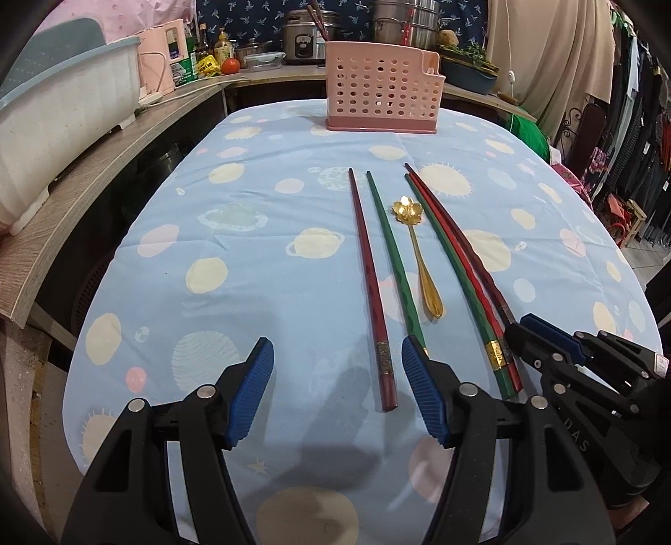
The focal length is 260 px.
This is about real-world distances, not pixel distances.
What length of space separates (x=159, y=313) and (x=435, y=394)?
0.597 ft

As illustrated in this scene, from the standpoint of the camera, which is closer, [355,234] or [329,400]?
[329,400]

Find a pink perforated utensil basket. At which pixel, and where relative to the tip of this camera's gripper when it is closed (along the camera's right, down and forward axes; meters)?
(381,90), offset (0.067, -0.299, 0.174)

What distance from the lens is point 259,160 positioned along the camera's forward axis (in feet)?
0.94

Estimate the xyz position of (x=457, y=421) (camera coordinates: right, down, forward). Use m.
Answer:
(0.038, 0.046, 0.064)

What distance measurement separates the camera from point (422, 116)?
0.34 m

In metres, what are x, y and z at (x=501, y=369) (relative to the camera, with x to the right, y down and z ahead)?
(0.104, 0.062, 0.129)

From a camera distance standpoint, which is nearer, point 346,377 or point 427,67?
point 346,377

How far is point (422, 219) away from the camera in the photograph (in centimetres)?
22.1

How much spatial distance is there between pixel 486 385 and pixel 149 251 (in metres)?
0.29

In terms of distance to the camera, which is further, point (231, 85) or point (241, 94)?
point (241, 94)

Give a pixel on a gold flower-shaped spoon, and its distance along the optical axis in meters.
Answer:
(418, 251), 0.196 meters

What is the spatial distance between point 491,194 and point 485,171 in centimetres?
6.0

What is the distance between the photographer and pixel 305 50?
27.75 inches

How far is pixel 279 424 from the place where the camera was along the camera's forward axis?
11.8 centimetres

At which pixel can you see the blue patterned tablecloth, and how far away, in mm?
(235, 260), 188 mm

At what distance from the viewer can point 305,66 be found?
2.379ft

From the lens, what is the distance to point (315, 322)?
6.21 inches

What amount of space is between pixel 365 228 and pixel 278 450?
0.564 feet

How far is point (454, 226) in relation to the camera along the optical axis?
0.21 metres

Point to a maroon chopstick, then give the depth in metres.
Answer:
(371, 289), 0.172 metres

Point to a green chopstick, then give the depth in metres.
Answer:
(391, 255), 0.190 metres
